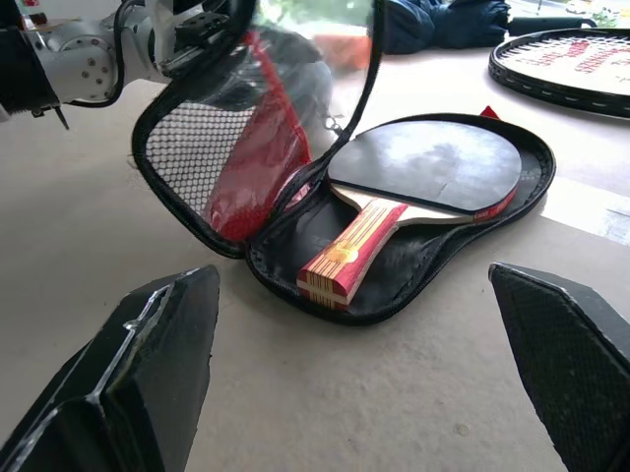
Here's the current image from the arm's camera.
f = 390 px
Depth check: which is nearer the camera, the surface at [244, 133] or the surface at [408, 347]? The surface at [408, 347] is closer to the camera.
I'm checking: the surface at [610, 452] further than 5 inches from the camera? True or false? False.
Is the surface at [462, 396] at a shallower depth than the surface at [241, 334]? True or false? True.
How far is the surface at [241, 334] located from the surface at [462, 396]? A rough figure will do. About 4 inches.
Pick the farther one: the surface at [623, 227] or the surface at [225, 445]. The surface at [623, 227] is farther.
